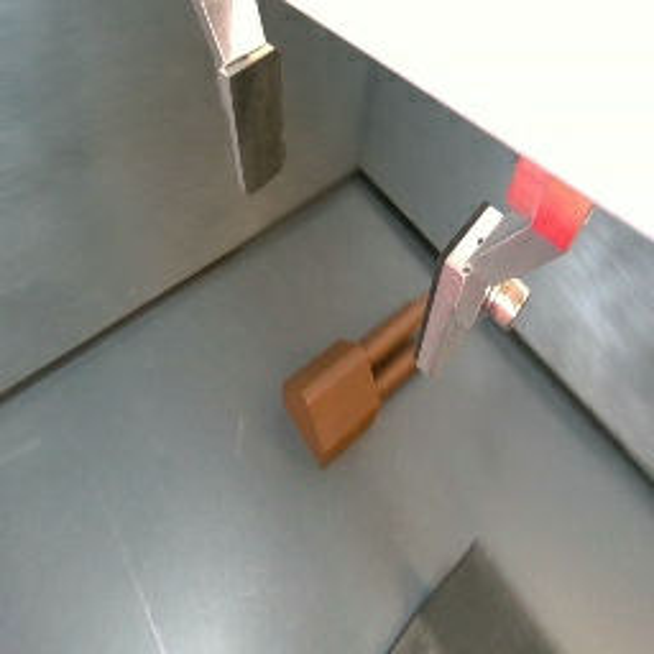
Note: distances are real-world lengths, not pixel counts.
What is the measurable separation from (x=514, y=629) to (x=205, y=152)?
26.4cm

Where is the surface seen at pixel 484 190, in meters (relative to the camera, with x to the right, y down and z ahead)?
(0.118, -0.073, 0.284)

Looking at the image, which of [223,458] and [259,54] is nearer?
[259,54]

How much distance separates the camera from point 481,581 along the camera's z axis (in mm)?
176

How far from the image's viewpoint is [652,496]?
0.773ft

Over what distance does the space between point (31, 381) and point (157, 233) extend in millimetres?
99

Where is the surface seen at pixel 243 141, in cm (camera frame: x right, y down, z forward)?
(-2.6, -4.7, 13.5)

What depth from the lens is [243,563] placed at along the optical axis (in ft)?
0.664

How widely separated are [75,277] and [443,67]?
24.0cm

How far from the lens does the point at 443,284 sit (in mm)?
108

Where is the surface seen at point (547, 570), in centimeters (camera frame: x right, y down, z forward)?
(12.3, 9.9, 21.2)

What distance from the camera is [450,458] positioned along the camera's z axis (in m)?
0.236

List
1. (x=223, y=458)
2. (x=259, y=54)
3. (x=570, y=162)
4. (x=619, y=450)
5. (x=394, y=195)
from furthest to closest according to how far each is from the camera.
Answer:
1. (x=394, y=195)
2. (x=619, y=450)
3. (x=223, y=458)
4. (x=259, y=54)
5. (x=570, y=162)

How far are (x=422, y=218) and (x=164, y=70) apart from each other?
19.4cm

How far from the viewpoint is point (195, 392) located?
24.2cm

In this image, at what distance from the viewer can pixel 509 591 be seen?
172 mm

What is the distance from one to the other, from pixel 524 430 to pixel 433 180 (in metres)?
0.149

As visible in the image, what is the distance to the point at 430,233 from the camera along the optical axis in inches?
11.84

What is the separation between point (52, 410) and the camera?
0.753 feet

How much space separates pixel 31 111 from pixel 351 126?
21.7 centimetres

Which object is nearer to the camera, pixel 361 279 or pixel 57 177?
pixel 57 177

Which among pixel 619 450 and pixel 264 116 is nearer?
pixel 264 116

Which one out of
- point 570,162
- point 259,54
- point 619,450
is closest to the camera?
point 570,162
